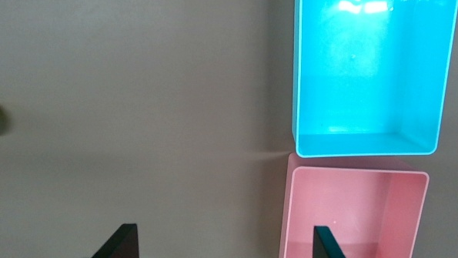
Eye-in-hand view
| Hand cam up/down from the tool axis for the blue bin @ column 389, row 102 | up |
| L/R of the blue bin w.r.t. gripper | right |
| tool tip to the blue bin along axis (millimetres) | 356 |
